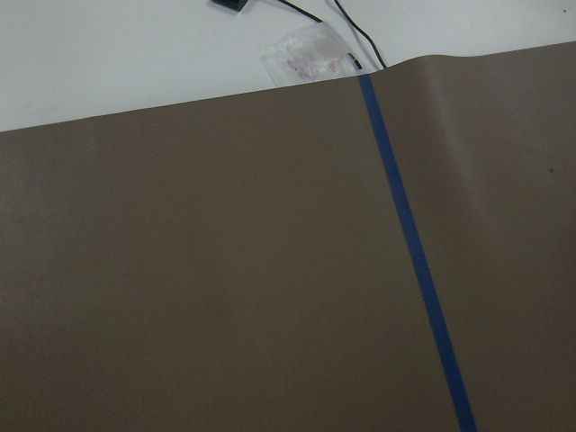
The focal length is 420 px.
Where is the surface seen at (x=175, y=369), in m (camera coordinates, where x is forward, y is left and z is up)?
(0.281, 0.075, -0.102)

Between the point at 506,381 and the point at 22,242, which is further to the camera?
the point at 22,242

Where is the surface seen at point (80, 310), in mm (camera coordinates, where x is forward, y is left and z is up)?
(297, 148, -66)

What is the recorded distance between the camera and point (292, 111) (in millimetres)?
346

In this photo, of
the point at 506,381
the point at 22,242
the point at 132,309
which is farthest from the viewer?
the point at 22,242

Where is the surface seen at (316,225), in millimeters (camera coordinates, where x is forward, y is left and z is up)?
(311, -21, -6)

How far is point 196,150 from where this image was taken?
1.106ft

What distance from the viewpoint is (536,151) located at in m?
0.325

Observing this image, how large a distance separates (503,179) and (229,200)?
0.210 m

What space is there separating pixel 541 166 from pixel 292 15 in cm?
33.9

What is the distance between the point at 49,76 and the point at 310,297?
0.416 metres

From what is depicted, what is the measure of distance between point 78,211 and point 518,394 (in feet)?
1.105

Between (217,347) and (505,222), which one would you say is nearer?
(217,347)

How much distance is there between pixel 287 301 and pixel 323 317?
2.7 cm

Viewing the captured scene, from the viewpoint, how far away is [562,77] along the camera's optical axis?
0.347m

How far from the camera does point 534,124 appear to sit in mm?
333

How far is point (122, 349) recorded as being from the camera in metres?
0.287

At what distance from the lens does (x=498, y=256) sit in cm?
29.7

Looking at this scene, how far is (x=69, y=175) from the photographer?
1.097 ft

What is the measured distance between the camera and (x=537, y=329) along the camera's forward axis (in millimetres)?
279

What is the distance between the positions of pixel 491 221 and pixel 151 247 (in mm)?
252

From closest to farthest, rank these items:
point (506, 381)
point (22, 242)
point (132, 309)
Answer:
point (506, 381)
point (132, 309)
point (22, 242)

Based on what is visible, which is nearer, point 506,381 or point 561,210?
point 506,381
